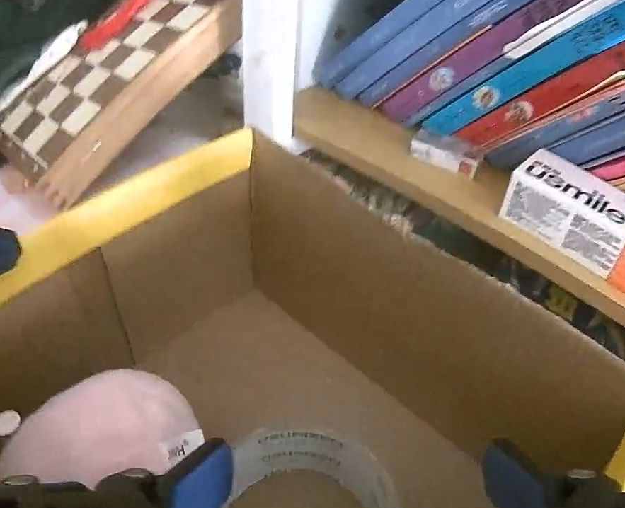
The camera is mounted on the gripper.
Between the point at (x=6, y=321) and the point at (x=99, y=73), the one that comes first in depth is the point at (x=6, y=321).
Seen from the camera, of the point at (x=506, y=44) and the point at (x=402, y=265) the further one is the point at (x=506, y=44).
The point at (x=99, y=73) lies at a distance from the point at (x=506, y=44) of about 33.0 cm.
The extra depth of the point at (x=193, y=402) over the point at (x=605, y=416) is 11.2 cm.
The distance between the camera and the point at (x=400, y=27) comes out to 40.6 cm.
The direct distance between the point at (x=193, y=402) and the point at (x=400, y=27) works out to 32.7 cm.
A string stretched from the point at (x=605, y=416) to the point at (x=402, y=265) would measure 10.8 cm.
